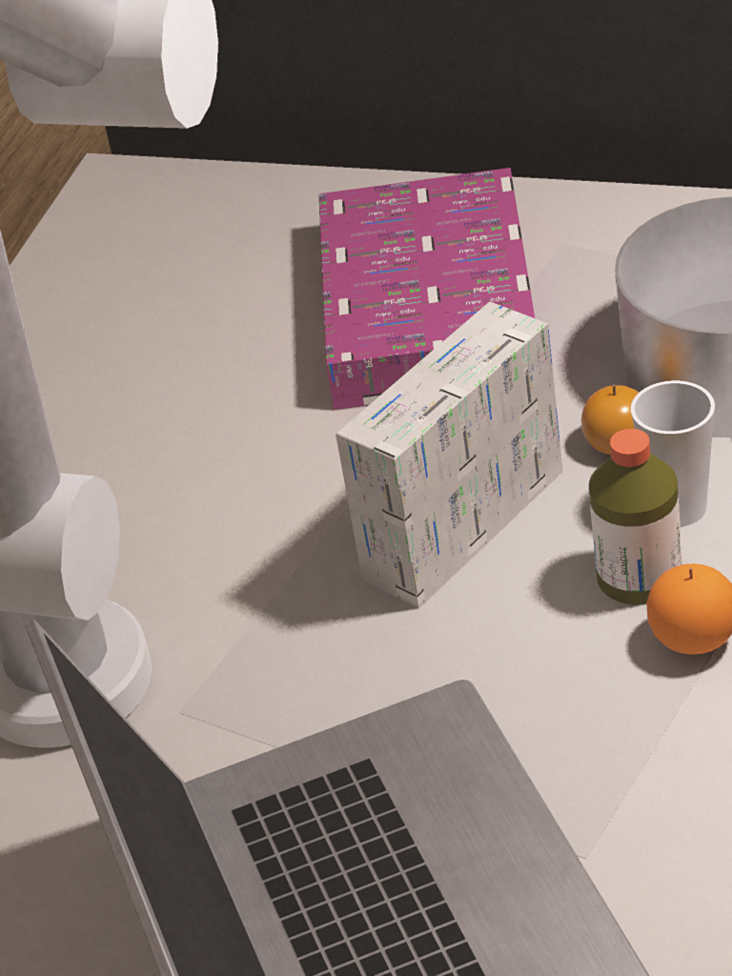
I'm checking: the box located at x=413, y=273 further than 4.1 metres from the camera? No.
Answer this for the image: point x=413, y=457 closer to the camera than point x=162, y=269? Yes.
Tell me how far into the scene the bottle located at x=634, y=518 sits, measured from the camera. 1.72 metres.
